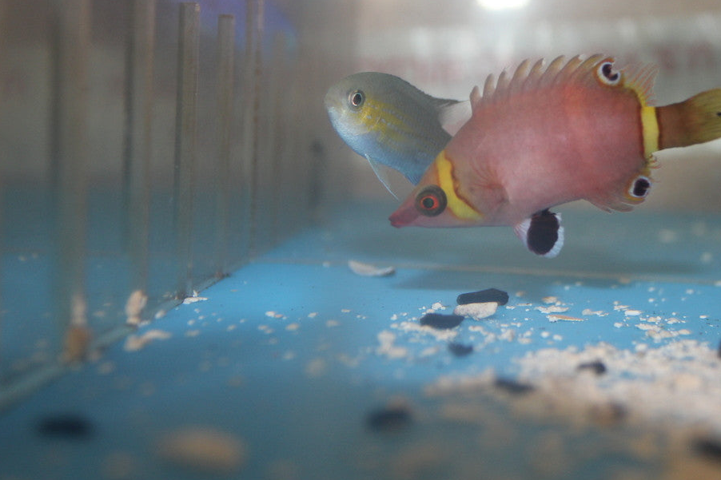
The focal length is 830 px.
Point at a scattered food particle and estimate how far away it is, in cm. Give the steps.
Location: (203, 450)
Edges: (157, 445), (244, 455)
Span in pixels = sqrt((244 - 157)^2 + (455 - 445)^2) = 88 px
Physical span ≈ 1.1 cm
Depth = focal length * physical span / span in pixels = 830 * 1.1 / 88 = 10.4 cm
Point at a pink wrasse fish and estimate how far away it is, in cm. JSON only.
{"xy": [558, 147], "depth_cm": 15.6}
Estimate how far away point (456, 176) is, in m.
0.155
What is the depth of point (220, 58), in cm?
19.9
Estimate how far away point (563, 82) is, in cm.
15.6
